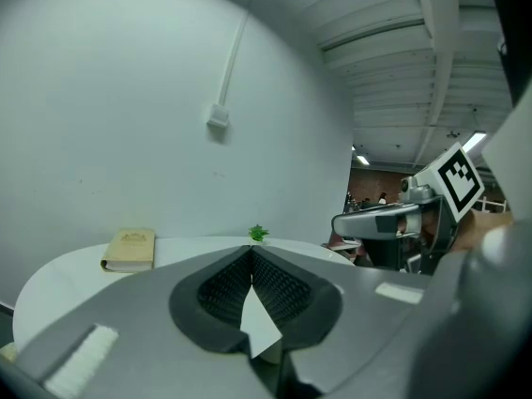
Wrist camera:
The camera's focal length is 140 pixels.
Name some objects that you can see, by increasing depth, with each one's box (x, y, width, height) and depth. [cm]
- white electrical outlet box: [207, 104, 22, 24]; 59.2 cm
- small green plant: [249, 224, 20, 18]; 64.3 cm

